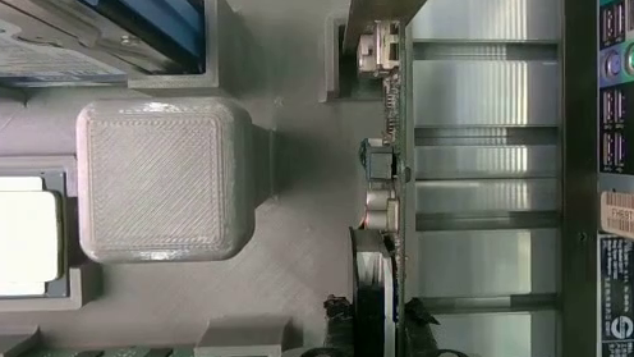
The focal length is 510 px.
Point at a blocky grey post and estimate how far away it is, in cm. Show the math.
Pixel: (165, 179)
Edges: (78, 182), (253, 176)
Apparent size = sqrt((253 - 78)^2 + (182 - 176)^2) = 175 px
True size ≈ 3.0 cm
Distance = focal length * true size / apparent size = 510 * 3.0 / 175 = 8.7 cm
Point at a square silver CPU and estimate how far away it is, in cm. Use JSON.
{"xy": [1, 242], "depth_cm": 20.6}
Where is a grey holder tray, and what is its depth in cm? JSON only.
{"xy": [292, 274], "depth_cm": 23.0}
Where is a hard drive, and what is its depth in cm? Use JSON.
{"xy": [22, 30], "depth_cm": 12.3}
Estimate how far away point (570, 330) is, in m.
0.227
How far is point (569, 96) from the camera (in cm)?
22.2
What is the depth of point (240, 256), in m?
0.228
